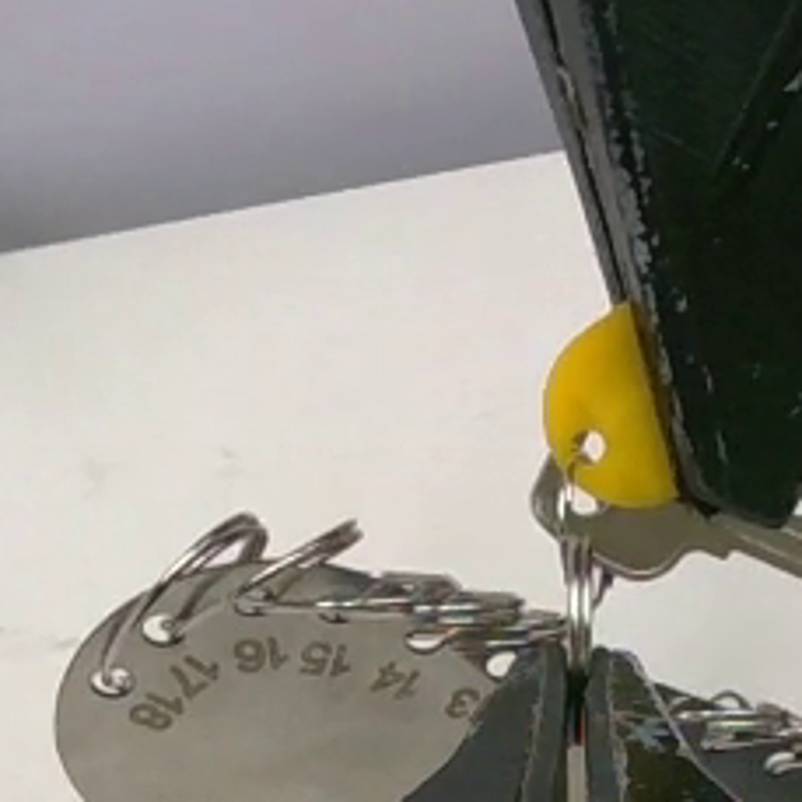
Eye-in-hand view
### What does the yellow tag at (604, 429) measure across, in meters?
0.012 meters.

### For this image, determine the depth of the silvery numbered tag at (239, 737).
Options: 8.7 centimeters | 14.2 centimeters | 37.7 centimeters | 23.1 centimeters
14.2 centimeters

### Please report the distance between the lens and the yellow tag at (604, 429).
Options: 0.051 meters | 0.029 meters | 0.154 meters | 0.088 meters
0.154 meters

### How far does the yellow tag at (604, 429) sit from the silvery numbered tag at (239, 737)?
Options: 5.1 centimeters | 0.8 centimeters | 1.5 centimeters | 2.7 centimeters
5.1 centimeters

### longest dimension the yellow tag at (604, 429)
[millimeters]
20 millimeters.

